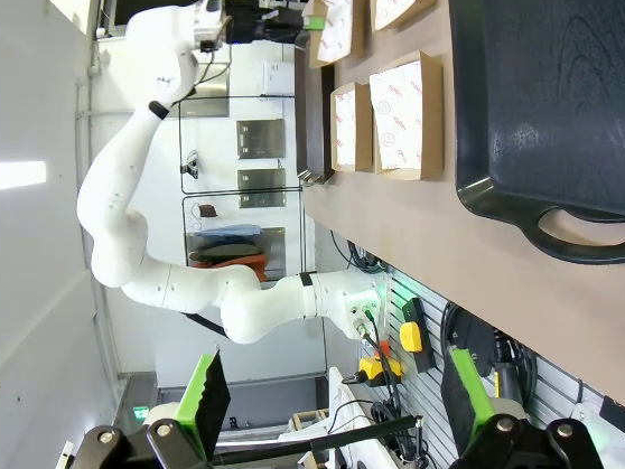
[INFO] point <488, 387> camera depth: 22.1 inches
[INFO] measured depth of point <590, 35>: 8.1 inches
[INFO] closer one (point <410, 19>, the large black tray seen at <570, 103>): the large black tray seen at <570, 103>
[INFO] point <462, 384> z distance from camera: 4.1 inches
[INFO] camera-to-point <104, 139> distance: 154.7 inches
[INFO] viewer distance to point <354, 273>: 40.3 inches
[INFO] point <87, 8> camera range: 131.4 inches
